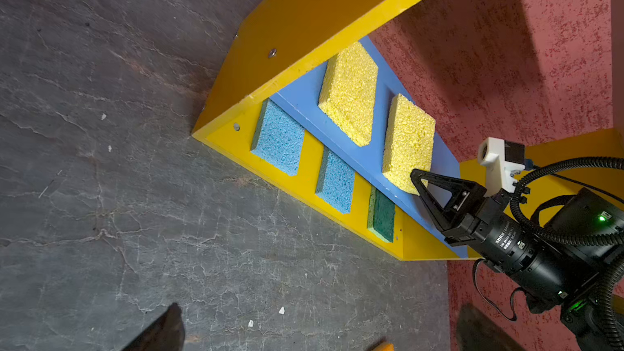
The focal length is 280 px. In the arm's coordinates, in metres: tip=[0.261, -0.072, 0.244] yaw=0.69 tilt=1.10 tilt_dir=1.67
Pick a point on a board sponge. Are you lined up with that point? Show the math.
Board sponge: at (411, 126)
Where the gripper would land if it went straight down: (116, 296)
Gap right in the image ≈ 0.277 m
Gap up in the image ≈ 0.205 m
Image right, in the arm's axes = (cos(yaw), sin(yaw)) = (cos(0.69), sin(0.69)) = (0.771, 0.637)
Image up, in the arm's axes = (-sin(yaw), cos(yaw)) = (-0.637, 0.771)
Move = gap right × image right + gap up × image up = 0.277 × (0.771, 0.637) + 0.205 × (-0.637, 0.771) = (0.083, 0.335) m
Target = tip + move = (0.261, -0.072) + (0.083, 0.335) = (0.344, 0.263) m
Length of the move = √(0.083² + 0.335²) = 0.345 m
Lined up (within 0.02 m)? 0.345 ≥ 0.02, so no
